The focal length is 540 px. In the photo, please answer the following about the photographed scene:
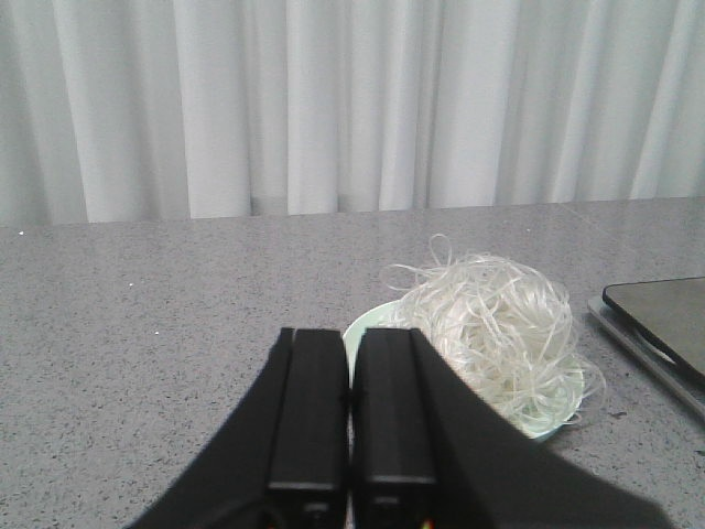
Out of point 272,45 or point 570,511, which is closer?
point 570,511

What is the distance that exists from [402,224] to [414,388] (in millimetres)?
671

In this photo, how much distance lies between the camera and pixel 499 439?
0.075 metres

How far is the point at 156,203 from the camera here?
788mm

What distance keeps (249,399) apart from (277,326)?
431 millimetres

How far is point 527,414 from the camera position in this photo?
39.1 centimetres

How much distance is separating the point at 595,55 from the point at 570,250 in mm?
282

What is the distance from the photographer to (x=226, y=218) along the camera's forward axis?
0.771 m

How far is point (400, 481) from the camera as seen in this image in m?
0.075

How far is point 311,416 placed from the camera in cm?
8.5

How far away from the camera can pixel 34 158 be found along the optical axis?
73.4 cm

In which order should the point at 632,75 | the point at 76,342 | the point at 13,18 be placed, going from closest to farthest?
the point at 76,342 < the point at 13,18 < the point at 632,75

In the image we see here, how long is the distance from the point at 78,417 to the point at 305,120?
0.469 m

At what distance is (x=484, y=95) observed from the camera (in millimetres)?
746

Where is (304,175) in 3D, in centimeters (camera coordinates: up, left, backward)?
(9.2, 7.0, -77.1)

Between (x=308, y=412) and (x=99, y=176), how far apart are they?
28.91 inches

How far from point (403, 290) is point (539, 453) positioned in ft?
1.677

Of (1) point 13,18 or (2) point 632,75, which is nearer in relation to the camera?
(1) point 13,18

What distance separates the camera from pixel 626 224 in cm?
78.0

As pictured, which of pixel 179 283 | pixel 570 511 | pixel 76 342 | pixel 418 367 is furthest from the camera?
pixel 179 283

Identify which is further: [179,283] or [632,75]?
[632,75]

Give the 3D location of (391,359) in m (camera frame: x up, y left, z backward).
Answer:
(-0.023, -0.007, -0.105)

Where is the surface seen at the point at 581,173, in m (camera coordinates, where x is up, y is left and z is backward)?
(0.103, -0.354, -0.845)
